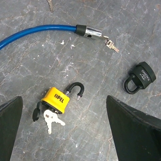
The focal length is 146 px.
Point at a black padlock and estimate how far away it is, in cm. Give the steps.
Position in the image: (139, 77)
Edges: (131, 71), (145, 88)
Apparent size = √((145 - 131)² + (88 - 71)²) = 22 px
Actual size ≈ 5.5 cm
Depth = focal length × actual size / apparent size = 146 × 5.5 / 22 = 36.5 cm
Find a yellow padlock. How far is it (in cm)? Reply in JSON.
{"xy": [55, 100], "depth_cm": 27.7}
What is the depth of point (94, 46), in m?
0.35
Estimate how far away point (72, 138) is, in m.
0.30
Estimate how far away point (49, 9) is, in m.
0.33
